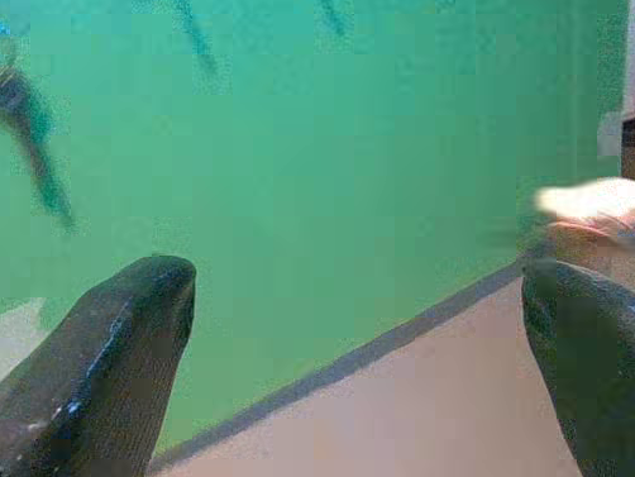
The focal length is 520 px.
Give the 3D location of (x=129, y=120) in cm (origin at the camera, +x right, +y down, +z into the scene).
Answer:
(-10.5, -6.6, 28.5)

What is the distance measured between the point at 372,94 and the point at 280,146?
79 millimetres

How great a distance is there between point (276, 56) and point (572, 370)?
278 mm

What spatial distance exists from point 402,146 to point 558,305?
12.33 inches

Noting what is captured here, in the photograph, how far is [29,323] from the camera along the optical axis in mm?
294

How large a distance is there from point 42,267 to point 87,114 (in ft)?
0.293

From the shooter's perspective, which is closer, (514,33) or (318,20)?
(318,20)

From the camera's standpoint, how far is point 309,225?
36.9 centimetres

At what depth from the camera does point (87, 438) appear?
6.1 cm

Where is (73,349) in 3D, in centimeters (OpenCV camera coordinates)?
(-3.1, 1.4, 6.5)

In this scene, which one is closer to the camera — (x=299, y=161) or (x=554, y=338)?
(x=554, y=338)

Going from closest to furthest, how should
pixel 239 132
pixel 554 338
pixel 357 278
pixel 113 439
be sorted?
pixel 113 439 → pixel 554 338 → pixel 239 132 → pixel 357 278

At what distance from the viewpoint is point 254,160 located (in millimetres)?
332

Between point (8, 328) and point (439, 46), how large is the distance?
0.340m

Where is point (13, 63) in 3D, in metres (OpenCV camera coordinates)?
(-0.150, -0.086, 0.251)

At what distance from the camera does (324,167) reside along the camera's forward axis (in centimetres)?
36.1

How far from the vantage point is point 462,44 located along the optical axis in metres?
0.388

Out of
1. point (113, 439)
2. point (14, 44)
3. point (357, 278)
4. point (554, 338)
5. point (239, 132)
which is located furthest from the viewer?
point (357, 278)

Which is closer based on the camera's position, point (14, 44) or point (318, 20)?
point (14, 44)

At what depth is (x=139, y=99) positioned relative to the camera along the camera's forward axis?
28.5 centimetres

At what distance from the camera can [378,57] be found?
355 millimetres

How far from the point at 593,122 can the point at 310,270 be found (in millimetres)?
331

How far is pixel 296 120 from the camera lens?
13.34 inches
